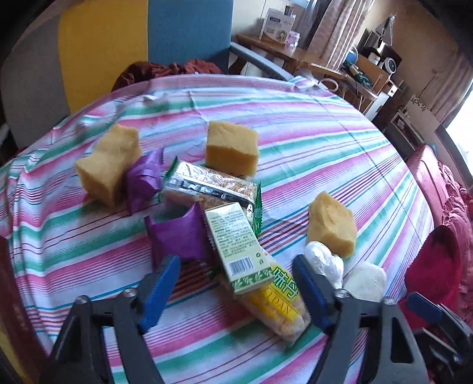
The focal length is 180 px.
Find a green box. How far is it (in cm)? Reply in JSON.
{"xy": [236, 245], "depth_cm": 12.8}
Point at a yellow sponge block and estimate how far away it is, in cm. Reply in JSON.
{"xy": [108, 165], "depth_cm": 14.0}
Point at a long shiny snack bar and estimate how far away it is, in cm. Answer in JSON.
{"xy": [206, 185], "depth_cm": 17.8}
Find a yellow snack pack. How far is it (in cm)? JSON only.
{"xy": [281, 307], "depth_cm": 13.5}
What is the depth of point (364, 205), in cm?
24.5
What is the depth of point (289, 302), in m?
0.138
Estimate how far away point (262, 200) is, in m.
0.209
